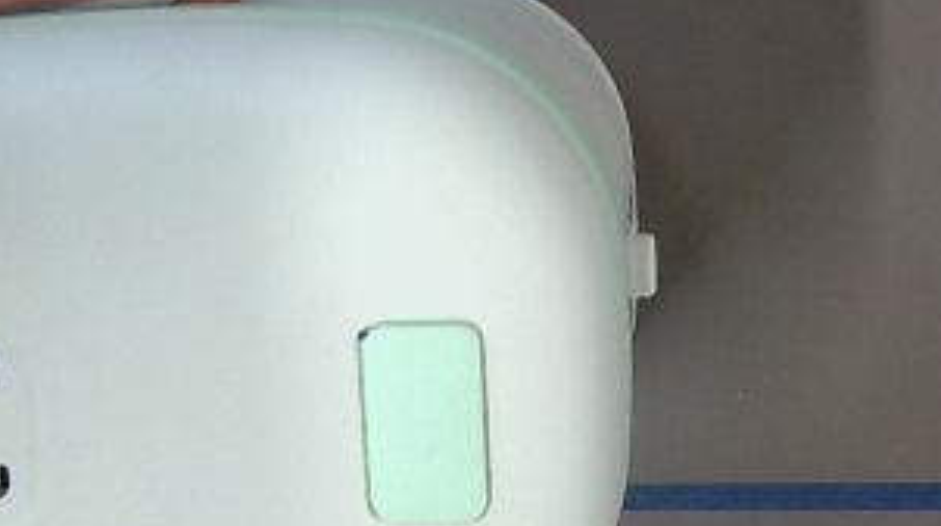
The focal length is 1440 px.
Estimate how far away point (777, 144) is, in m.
0.475
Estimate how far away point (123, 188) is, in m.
0.292
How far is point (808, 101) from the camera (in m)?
0.471
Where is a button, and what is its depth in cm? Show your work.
Location: (422, 365)
Endpoints: (419, 323), (430, 525)
Size in pixels = sqrt((430 - 419)^2 + (525 - 323)^2) = 202 px
Actual size ≈ 4.5 cm
Distance = focal length * actual size / size in pixels = 1440 * 4.5 / 202 = 32.1 cm
